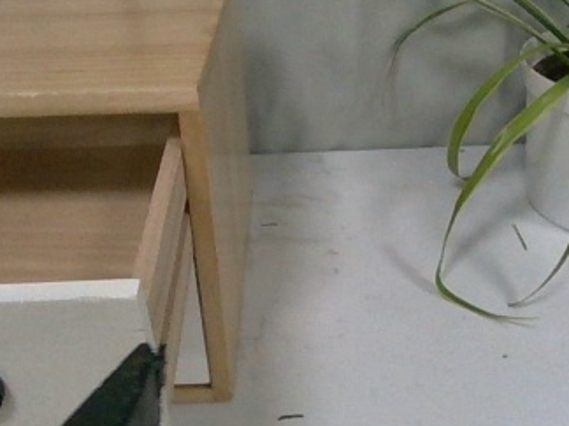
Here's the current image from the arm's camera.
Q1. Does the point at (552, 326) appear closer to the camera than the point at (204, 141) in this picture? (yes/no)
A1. no

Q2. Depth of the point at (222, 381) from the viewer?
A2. about 42.6cm

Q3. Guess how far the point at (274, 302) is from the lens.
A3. about 52.0cm

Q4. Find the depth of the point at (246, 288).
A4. about 53.4cm

